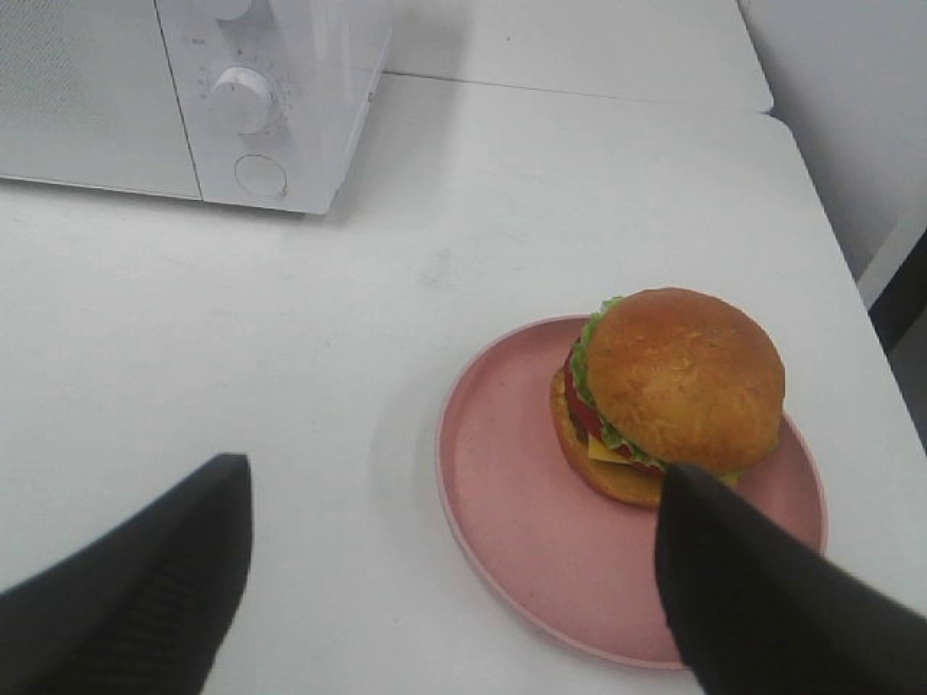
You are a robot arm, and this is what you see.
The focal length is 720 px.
Should the hand be moved left or right to match up with the burger at 675,391? right
Should the hand be moved left or right to match up with the pink plate at 501,478? right
how far ahead of the gripper tips is the pink plate at 501,478 along its axis
Report lengths in cm. ~23.5 centimetres
how much further forward from the jaw tips to the burger at 675,391
Report lengths in cm. ~19.8 centimetres
